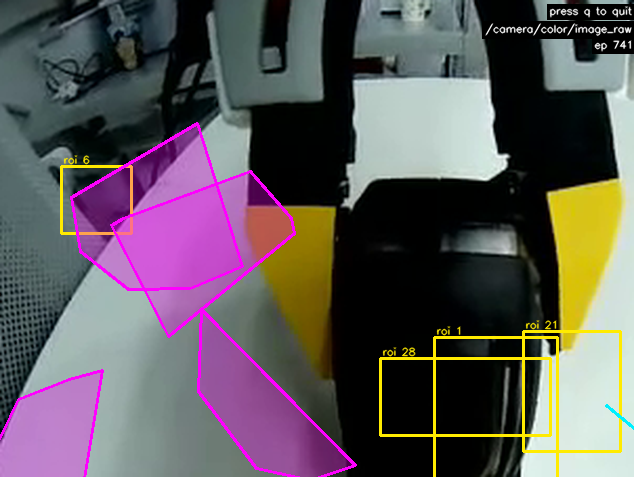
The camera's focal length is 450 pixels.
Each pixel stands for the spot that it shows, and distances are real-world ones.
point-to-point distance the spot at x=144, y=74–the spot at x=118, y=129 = 13.9in
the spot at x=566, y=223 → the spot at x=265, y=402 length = 4.8in
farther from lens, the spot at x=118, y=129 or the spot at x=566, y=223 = The spot at x=118, y=129
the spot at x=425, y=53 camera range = 34.3in
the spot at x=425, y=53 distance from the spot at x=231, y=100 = 34.7in
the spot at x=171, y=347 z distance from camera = 7.6in
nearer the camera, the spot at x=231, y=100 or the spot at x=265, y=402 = The spot at x=231, y=100
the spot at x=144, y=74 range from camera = 44.6in
